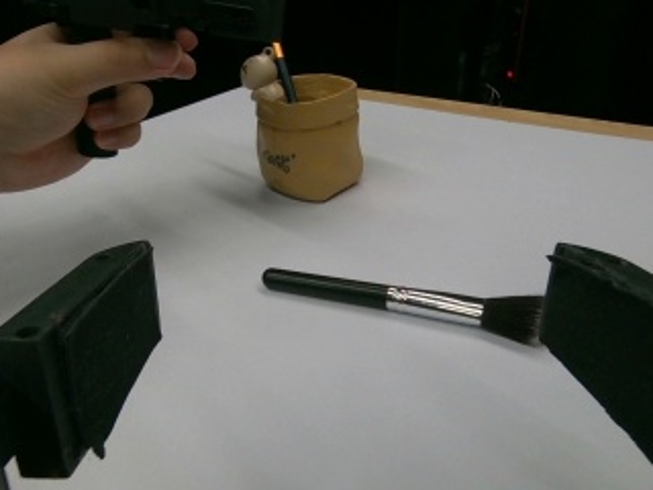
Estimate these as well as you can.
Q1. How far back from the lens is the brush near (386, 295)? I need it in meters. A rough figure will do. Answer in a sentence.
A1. The brush near (386, 295) appears at a camera distance of 0.22 meters.

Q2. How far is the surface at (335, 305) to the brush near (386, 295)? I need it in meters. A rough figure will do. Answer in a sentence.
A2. Measured in 3D, the distance from the surface at (335, 305) to the brush near (386, 295) is 0.03 meters.

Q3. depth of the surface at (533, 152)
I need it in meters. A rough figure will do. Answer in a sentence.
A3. Seen from the camera, the surface at (533, 152) lies at a depth of 0.37 meters.

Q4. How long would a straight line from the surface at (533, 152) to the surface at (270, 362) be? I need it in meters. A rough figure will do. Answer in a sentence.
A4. A straight line from the surface at (533, 152) to the surface at (270, 362) would be 0.29 meters long.

